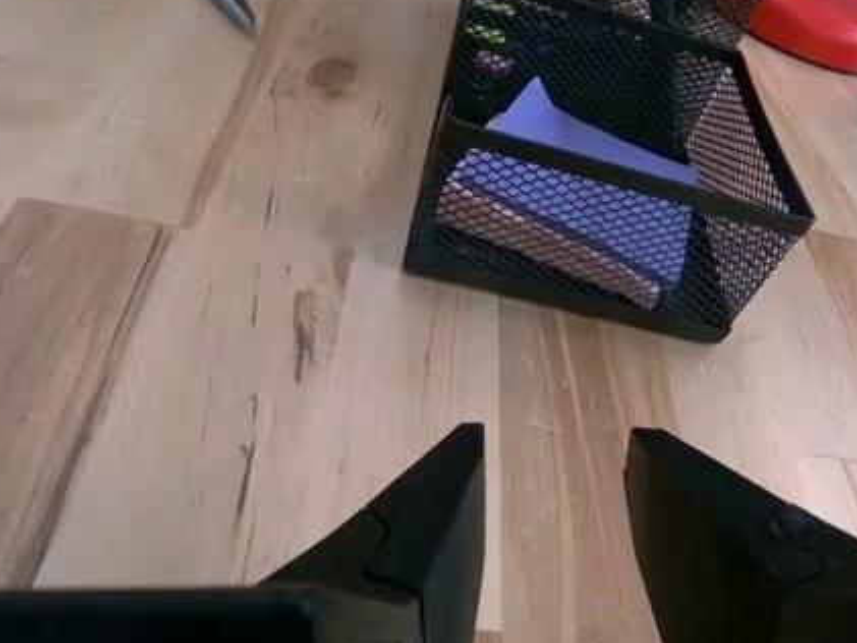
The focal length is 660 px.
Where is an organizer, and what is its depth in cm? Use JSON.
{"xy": [577, 232], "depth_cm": 19.9}
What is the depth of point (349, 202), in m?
0.210
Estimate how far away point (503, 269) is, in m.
0.199
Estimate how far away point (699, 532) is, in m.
0.075
